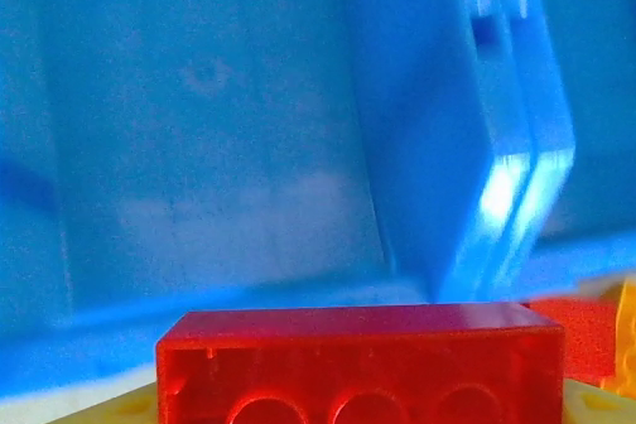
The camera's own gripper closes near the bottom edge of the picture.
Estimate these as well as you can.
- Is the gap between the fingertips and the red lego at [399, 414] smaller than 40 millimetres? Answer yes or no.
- Yes.
